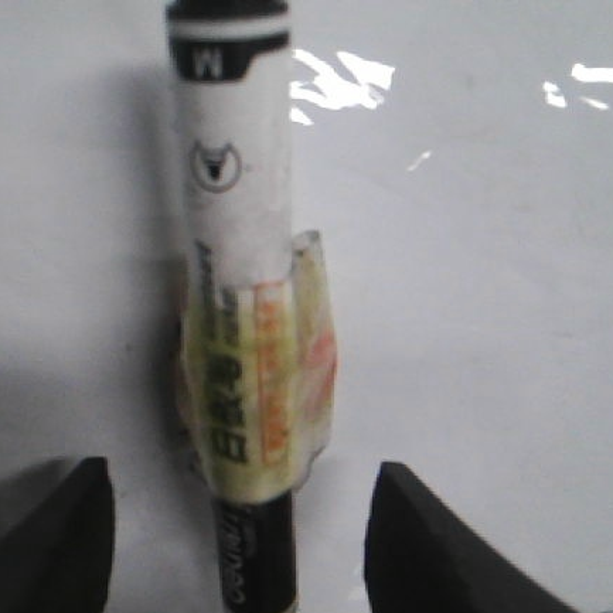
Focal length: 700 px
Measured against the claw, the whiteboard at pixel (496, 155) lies right.
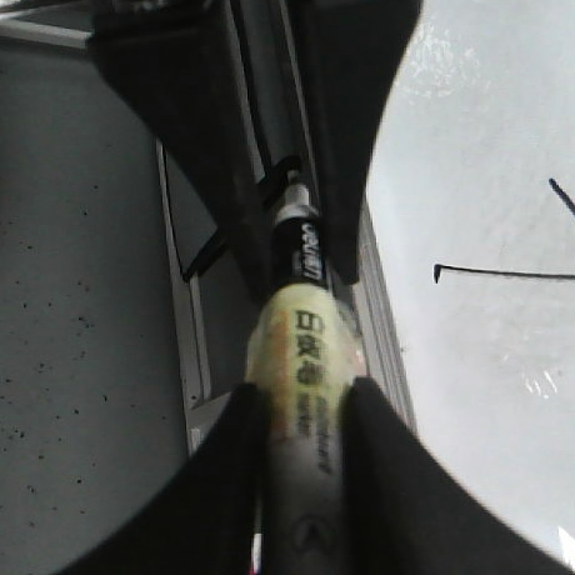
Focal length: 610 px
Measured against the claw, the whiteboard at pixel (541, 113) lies right.
